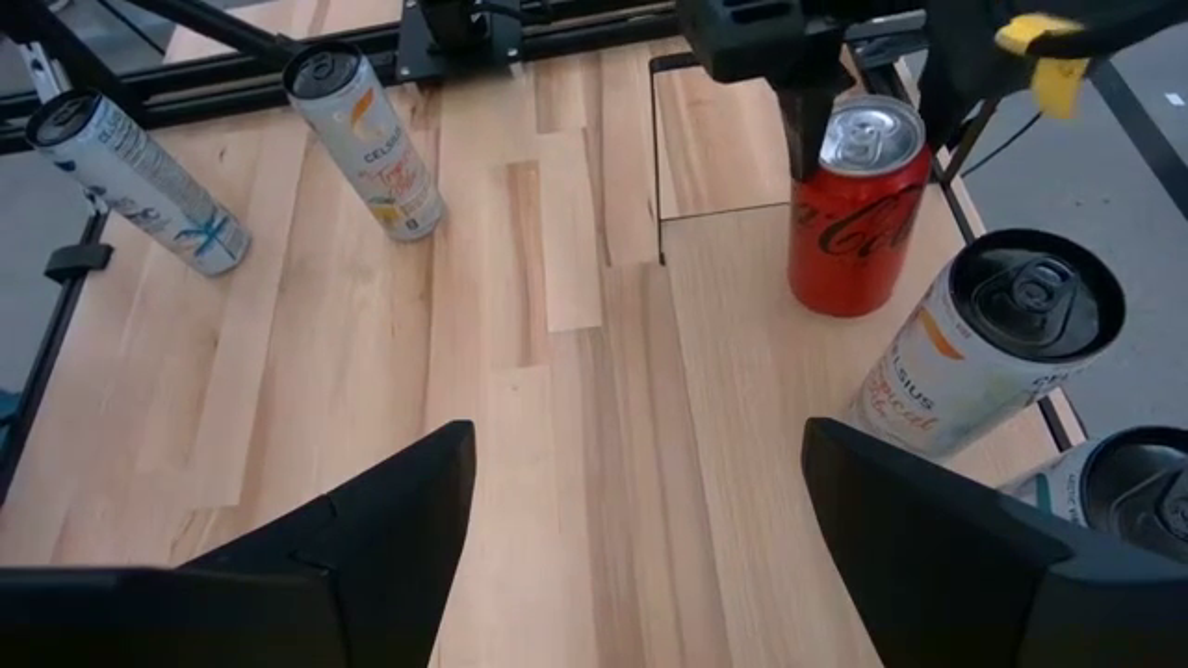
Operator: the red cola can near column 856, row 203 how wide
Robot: Around 6 centimetres across.
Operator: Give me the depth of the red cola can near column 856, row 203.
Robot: About 29 centimetres from the camera.
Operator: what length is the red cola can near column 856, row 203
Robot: I make the red cola can near column 856, row 203 about 13 centimetres.
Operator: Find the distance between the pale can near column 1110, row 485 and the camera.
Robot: It's about 19 centimetres away.
